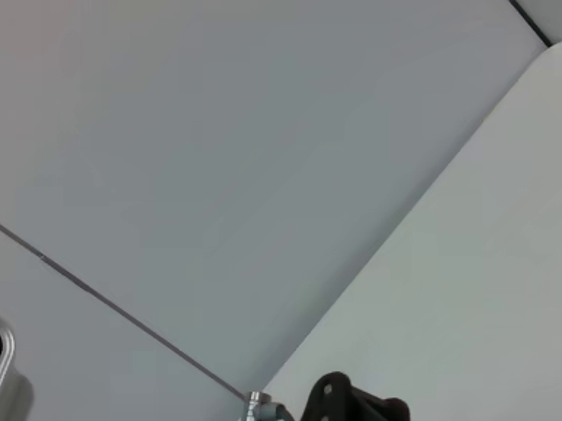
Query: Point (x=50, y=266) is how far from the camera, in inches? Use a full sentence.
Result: Along the camera's viewing axis, point (x=50, y=266) is 27 inches out.
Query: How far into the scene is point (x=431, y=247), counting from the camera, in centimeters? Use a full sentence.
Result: In camera coordinates, point (x=431, y=247) has a depth of 69 centimeters.
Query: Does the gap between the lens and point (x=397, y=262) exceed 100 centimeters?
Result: no
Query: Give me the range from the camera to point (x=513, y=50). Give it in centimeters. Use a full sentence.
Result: In this image, the depth of point (x=513, y=50) is roughly 78 centimeters.
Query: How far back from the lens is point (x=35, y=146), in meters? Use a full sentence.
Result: Looking through the camera, point (x=35, y=146) is about 0.67 meters away.
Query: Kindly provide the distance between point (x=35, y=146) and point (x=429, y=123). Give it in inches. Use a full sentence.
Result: Measured in 3D, the distance from point (x=35, y=146) to point (x=429, y=123) is 13 inches.
